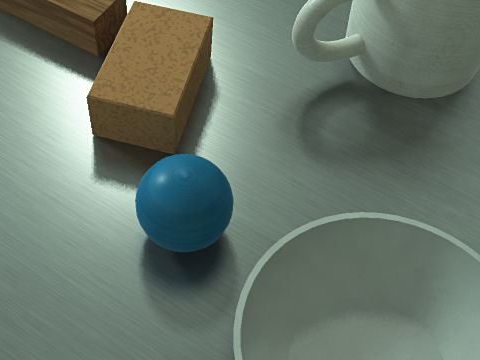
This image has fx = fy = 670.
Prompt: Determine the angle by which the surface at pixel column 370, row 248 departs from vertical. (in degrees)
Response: 36

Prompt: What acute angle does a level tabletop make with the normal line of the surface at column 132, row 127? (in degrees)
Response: 0

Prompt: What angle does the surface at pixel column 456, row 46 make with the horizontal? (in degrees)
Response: 87

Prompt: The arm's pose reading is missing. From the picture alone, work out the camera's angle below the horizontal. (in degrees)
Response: 55

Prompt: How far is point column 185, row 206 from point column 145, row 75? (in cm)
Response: 7.5

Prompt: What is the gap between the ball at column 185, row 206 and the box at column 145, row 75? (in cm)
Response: 1.9

